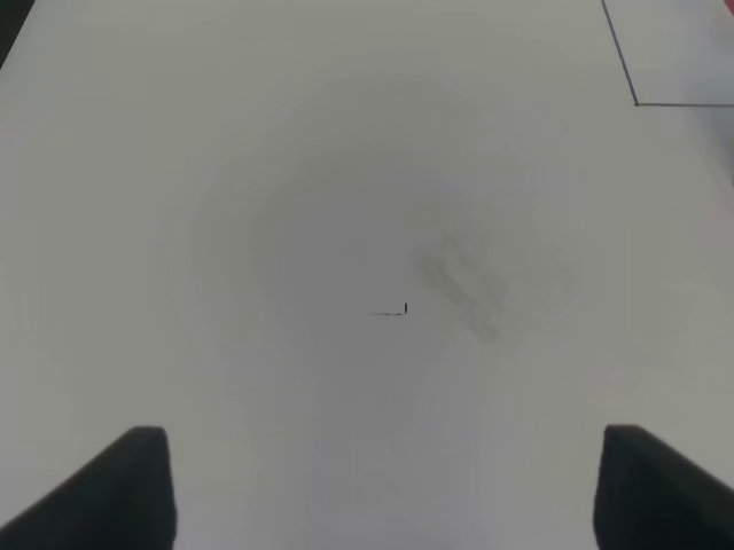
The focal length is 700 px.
(1) Calculate the distance from the point at (101,257) to the point at (486,507). Give it in m. Answer in a sentence.
Solution: As the crow flies, the point at (101,257) to the point at (486,507) is 0.267 meters.
(2) distance camera the point at (427,512)
Give it in m. Answer in a sentence.
Solution: Looking through the camera, the point at (427,512) is about 0.344 meters away.
(3) How distant is the point at (190,482) from the point at (120,367) in m? Answer in a sentence.
Solution: The point at (120,367) and the point at (190,482) are 0.080 meters apart.
(4) How far apart are the point at (48,471) and the point at (646,71) in real space, point to point in m? Answer in a sentence.
Solution: The actual distance between the point at (48,471) and the point at (646,71) is close to 0.477 meters.
(5) depth of the point at (101,257)
Give it in m. Answer in a sentence.
Solution: In camera coordinates, the point at (101,257) has a depth of 0.429 meters.
